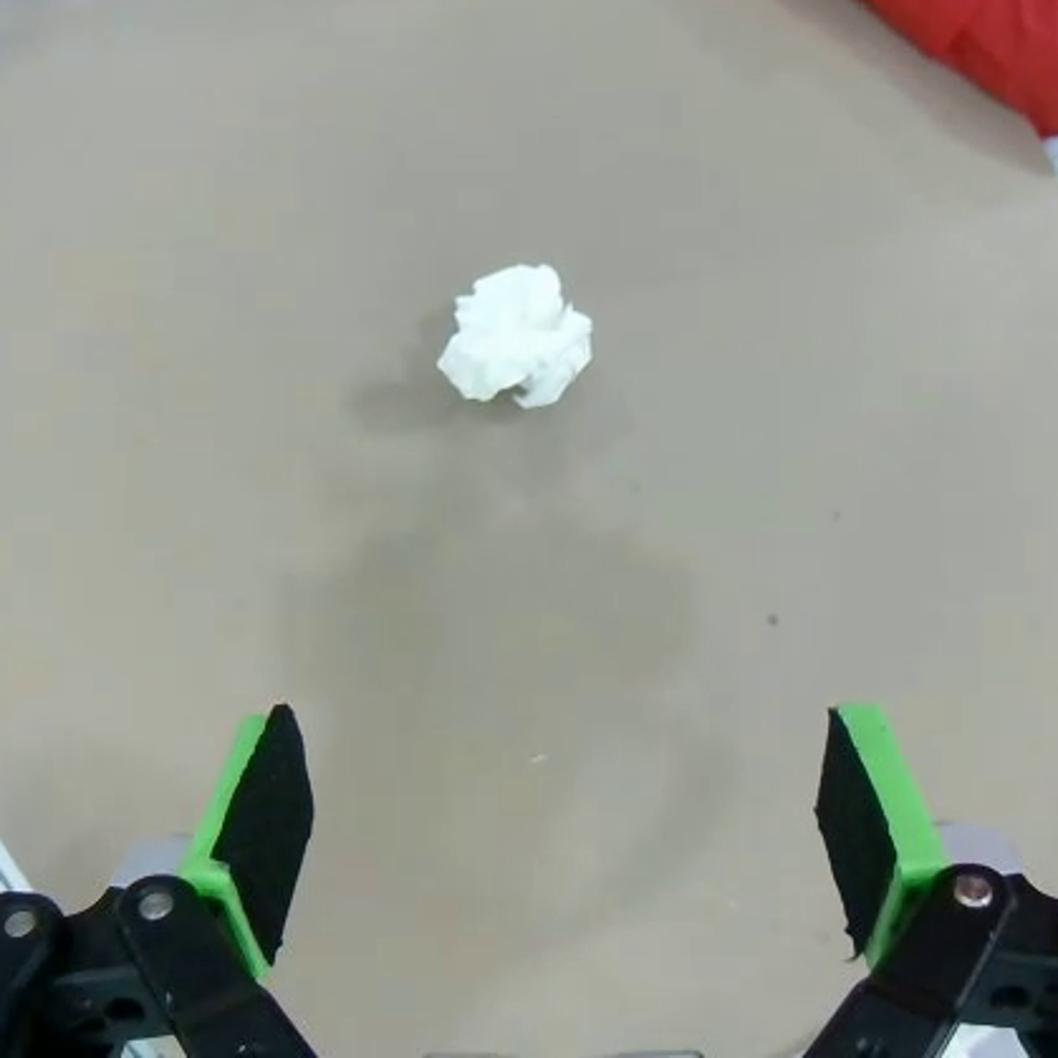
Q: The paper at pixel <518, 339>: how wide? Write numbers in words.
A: five centimetres
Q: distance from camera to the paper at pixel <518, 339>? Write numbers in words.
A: thirty-three centimetres
